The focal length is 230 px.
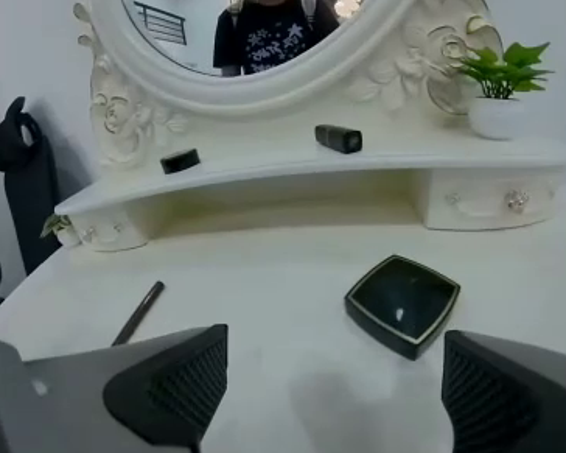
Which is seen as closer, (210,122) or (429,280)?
(429,280)

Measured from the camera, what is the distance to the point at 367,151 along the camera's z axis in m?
0.204

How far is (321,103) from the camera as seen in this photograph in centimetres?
28.1

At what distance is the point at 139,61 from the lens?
28.9 cm

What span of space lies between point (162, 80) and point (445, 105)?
1.273ft

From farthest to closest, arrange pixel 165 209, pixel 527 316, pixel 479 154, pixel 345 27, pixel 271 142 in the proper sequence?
pixel 165 209
pixel 271 142
pixel 345 27
pixel 479 154
pixel 527 316

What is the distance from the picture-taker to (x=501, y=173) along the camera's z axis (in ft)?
0.522

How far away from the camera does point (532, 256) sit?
5.68 inches

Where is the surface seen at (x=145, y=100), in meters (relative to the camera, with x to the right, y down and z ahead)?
(-0.226, -0.194, 0.336)

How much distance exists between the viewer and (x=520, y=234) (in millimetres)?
170

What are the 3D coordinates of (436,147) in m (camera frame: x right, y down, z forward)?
(0.144, -0.077, 0.187)

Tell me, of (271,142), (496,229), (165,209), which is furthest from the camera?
(165,209)

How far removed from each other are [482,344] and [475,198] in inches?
7.53

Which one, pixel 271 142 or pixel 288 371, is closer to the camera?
pixel 288 371

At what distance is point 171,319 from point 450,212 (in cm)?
28.9

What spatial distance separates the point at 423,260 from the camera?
0.619ft

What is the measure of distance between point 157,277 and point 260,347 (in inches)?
6.64

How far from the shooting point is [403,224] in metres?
0.241

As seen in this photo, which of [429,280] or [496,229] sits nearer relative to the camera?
[429,280]

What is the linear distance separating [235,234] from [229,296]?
0.359 feet

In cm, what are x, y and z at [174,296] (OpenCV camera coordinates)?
(-11.1, 7.0, 23.4)

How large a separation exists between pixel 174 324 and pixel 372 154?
0.765 feet

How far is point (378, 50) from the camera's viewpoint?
22.4 centimetres
